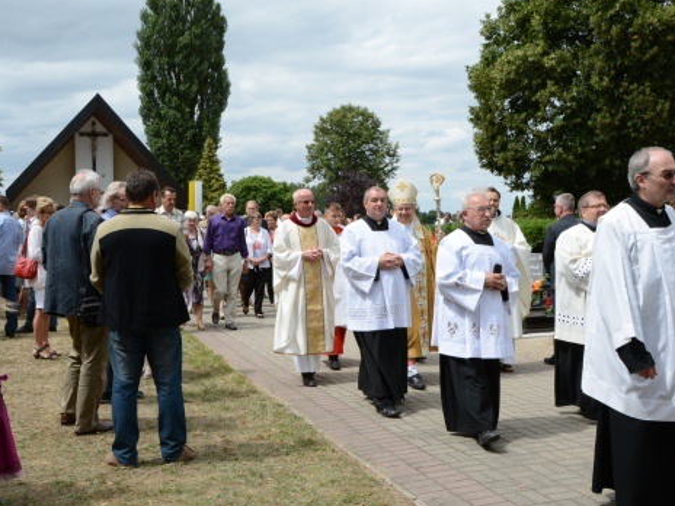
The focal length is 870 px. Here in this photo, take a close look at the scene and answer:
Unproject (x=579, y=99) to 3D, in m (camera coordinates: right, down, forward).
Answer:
(8.09, -5.13, 29.20)

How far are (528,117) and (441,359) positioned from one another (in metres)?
24.7

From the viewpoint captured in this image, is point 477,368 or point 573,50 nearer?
point 477,368

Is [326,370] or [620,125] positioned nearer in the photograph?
[326,370]

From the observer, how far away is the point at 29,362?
11.0 metres

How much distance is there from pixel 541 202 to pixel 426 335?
23172 millimetres

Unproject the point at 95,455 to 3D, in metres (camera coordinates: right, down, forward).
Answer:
(-1.86, 1.55, 6.65)

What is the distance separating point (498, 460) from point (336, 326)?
488 cm

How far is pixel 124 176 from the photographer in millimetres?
23570

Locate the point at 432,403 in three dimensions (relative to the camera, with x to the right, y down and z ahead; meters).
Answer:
(0.95, 1.50, 8.66)

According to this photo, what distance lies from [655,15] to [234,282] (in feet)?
61.6

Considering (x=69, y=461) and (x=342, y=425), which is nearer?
(x=69, y=461)

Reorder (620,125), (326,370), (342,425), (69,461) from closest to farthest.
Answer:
1. (69,461)
2. (342,425)
3. (326,370)
4. (620,125)

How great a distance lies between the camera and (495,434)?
6835 millimetres

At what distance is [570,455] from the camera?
21.9 feet

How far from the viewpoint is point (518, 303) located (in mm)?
10683

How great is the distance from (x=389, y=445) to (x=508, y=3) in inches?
1112

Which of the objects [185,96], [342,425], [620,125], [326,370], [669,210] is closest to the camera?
[669,210]

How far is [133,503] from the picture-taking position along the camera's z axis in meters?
5.52

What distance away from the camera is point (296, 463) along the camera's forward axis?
642 centimetres

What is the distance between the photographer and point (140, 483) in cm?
595

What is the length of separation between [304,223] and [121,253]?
4.25 m

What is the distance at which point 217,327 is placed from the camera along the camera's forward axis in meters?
15.2
